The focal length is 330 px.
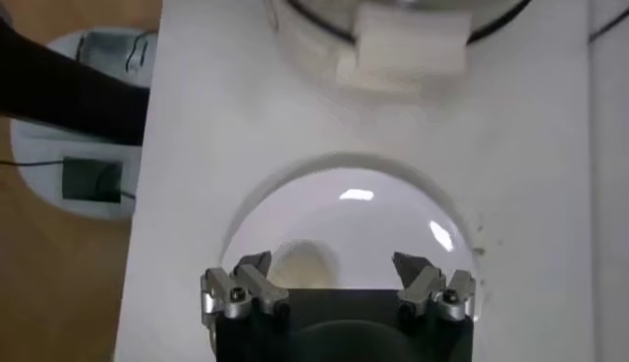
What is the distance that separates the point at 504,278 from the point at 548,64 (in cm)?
29.7

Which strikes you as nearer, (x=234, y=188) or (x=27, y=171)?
(x=234, y=188)

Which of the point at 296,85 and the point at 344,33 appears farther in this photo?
the point at 296,85

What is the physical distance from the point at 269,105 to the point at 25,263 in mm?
1154

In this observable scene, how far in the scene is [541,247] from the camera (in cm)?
42.0

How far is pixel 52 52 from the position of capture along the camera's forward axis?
0.69 m

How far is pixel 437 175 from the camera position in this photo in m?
0.42

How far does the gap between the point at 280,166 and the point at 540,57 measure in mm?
385

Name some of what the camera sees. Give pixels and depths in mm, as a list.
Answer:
- plate (393, 211): 404 mm

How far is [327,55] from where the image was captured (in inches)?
13.31

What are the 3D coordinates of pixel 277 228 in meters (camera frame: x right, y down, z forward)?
(-0.049, 0.053, 0.396)

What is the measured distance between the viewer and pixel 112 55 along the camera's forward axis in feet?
3.27

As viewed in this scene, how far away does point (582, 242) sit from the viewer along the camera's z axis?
0.42 meters

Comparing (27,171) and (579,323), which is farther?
(27,171)

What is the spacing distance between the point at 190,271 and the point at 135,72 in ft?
2.71

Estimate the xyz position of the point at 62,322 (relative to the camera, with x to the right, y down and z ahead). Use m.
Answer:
(-0.826, 0.443, 1.044)

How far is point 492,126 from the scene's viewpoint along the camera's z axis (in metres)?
0.43

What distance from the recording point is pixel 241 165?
0.42 m
